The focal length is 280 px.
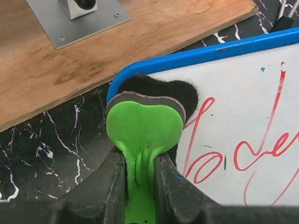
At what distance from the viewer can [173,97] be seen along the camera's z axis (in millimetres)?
133

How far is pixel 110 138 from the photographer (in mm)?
122

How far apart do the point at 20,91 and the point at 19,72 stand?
0.02 m

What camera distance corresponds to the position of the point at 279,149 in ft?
0.48

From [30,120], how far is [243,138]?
0.741 ft

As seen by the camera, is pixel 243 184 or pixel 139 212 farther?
pixel 243 184

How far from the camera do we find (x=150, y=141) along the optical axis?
12.1 centimetres

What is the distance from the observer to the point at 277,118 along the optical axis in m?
0.14

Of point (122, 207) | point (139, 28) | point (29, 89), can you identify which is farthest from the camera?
point (139, 28)

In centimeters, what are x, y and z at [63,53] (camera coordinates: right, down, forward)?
(-9.8, -6.7, 31.5)

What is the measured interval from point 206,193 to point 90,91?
0.19 m

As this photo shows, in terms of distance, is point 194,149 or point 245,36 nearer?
point 194,149

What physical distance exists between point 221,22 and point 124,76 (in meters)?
0.27

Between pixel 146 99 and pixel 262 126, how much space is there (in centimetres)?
6.2

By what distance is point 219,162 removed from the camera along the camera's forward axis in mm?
153

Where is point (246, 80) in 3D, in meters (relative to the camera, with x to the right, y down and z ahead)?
(0.045, -0.015, 0.130)

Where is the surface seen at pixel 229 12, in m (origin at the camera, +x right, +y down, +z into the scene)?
(0.107, -0.132, 0.373)

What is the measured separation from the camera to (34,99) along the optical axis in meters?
0.28

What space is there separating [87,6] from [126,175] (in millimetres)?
242

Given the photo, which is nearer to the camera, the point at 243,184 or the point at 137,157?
the point at 137,157

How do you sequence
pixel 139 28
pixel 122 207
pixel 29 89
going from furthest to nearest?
pixel 139 28
pixel 29 89
pixel 122 207

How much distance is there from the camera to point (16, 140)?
0.28 meters

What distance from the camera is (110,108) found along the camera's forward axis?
4.76 inches
